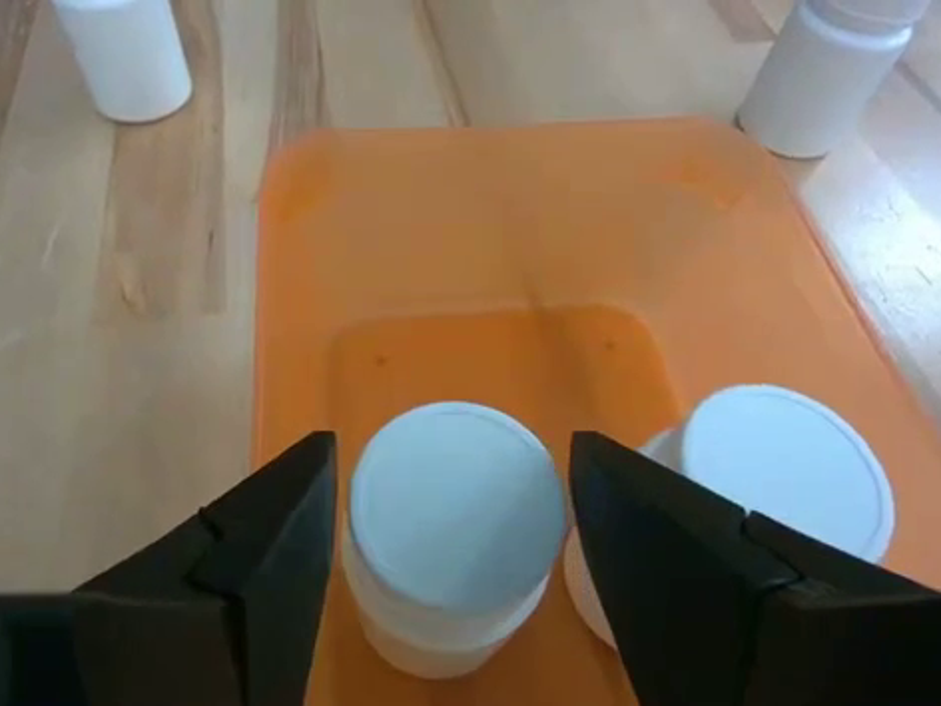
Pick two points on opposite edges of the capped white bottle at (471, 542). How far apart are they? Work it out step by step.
Actual size ≈ 3.2 cm
Edge pixels: (345, 530), (558, 551)
Size in the image = √((558 − 345)² + (551 − 530)²) = 214 px
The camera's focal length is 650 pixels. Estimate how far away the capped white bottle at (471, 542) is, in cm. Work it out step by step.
Distance from the camera = focal length × actual size ÷ size in the image = 650 × 3.2 ÷ 214 = 9.7 cm
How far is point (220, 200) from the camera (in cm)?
24.0
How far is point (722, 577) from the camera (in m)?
0.07
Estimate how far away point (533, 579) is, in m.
0.10
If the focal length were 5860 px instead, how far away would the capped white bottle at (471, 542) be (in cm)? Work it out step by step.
Distance from the camera = focal length × actual size ÷ size in the image = 5860 × 3.2 ÷ 214 = 87.6 cm
